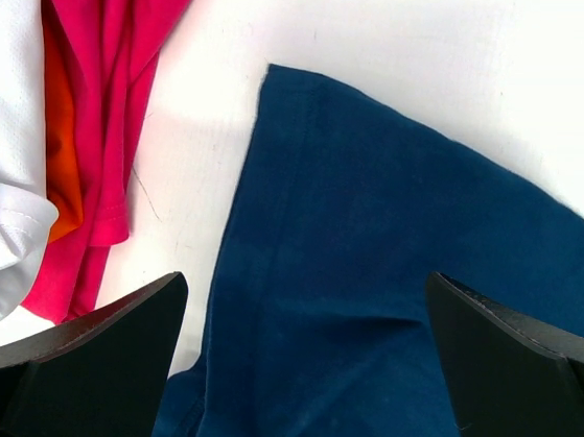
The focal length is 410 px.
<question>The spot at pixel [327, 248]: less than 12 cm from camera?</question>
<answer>No.</answer>
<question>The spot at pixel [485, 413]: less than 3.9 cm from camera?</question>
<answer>No.</answer>
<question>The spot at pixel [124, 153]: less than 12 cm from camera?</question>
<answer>No.</answer>
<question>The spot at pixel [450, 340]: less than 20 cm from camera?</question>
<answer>Yes.</answer>
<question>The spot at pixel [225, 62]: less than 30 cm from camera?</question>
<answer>Yes.</answer>
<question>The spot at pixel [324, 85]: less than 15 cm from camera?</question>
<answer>No.</answer>
